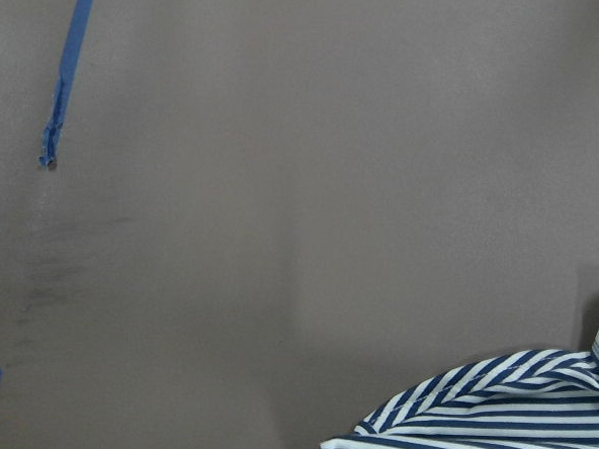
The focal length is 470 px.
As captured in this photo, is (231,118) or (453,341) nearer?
(453,341)

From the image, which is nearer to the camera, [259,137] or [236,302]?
[236,302]

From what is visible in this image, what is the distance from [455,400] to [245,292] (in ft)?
0.367

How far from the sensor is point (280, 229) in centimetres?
24.5

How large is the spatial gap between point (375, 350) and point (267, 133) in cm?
12.8

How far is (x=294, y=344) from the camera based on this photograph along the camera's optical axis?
228mm

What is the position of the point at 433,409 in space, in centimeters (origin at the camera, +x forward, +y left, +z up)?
(21.7, -6.2, -8.5)

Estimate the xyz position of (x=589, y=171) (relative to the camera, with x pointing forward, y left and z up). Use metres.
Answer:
(0.257, -0.158, 0.029)

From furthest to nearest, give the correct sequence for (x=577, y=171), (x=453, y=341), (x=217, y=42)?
(x=217, y=42), (x=577, y=171), (x=453, y=341)

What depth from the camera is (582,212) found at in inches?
9.87

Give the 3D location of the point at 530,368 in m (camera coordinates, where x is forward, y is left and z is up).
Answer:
(0.219, -0.108, -0.067)

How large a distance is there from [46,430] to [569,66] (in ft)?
1.111

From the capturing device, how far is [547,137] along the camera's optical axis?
263mm

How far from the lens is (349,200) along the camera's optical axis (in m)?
0.251

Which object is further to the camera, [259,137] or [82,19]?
[82,19]

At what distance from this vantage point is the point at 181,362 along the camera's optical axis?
0.738 feet

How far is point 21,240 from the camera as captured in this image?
0.792 ft

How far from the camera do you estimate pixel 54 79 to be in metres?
0.269

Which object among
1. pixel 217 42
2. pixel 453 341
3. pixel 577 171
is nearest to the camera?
pixel 453 341

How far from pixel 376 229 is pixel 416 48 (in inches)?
4.52

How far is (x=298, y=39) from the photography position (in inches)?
11.00

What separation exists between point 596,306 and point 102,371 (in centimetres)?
24.5

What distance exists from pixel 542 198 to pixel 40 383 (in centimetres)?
27.0
